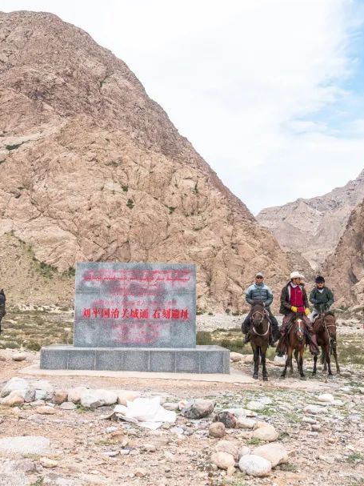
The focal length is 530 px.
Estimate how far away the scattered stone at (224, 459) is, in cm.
670.3
